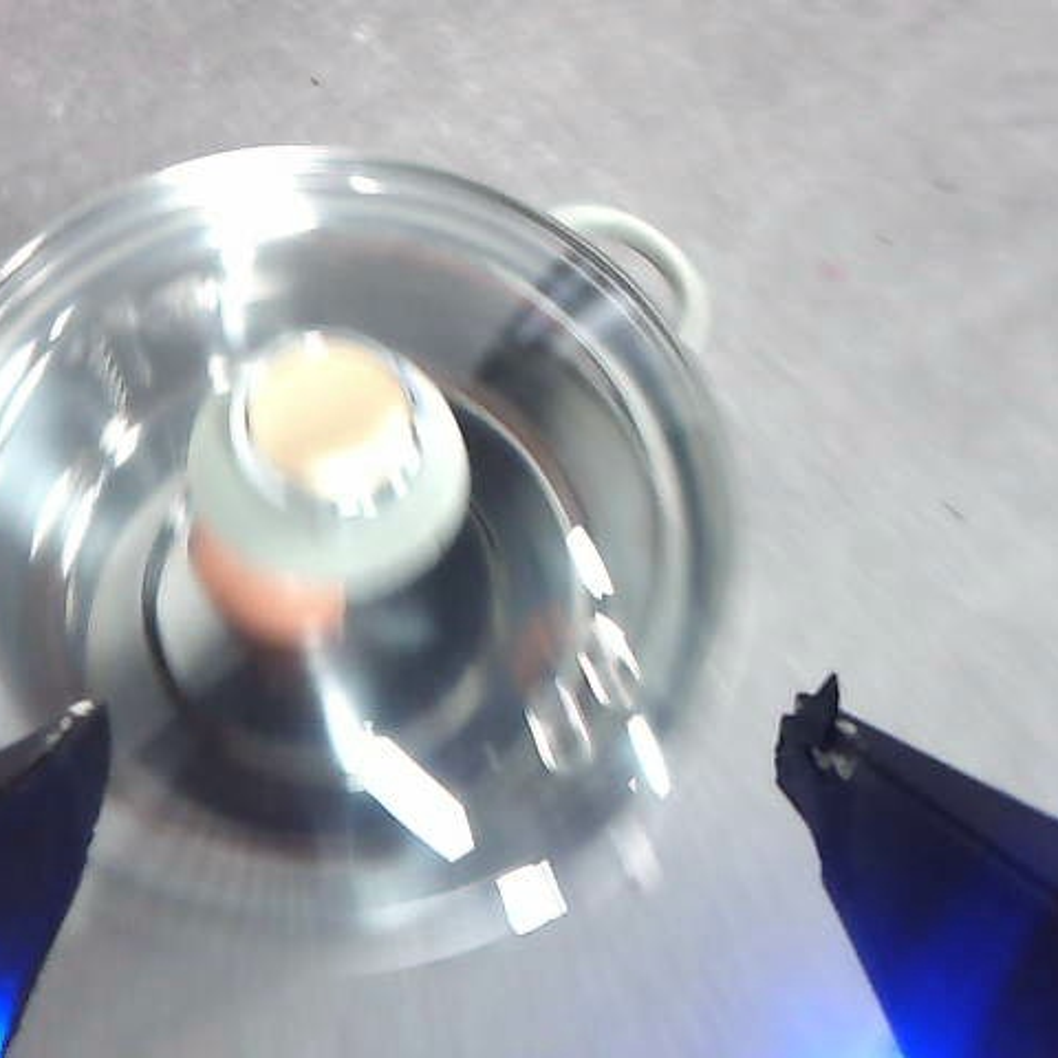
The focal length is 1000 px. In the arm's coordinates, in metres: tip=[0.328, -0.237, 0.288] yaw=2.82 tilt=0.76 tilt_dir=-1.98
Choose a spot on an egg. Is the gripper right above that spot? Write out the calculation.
Egg: at (263, 591)
Where the gripper would land: (392, 882)
Offset right in the image ≈ -0.040 m
Offset up in the image ≈ 0.064 m
Image right, in the arm's axes = (cos(yaw), sin(yaw)) = (cos(2.82), sin(2.82)) = (-0.949, 0.316)
Image up, in the arm's axes = (-sin(yaw), cos(yaw)) = (-0.316, -0.949)
Move = offset right * image right + offset up * image up = -0.040 * (-0.949, 0.316) + 0.064 * (-0.316, -0.949) = (0.018, -0.073) m
Goal = tip + move = (0.328, -0.237) + (0.018, -0.073) = (0.346, -0.310) m
Length of the move = sqrt(0.018^2 + (-0.073)^2) = 0.075 m
Lined up (within 0.02 m)? 0.075 >= 0.02, so no
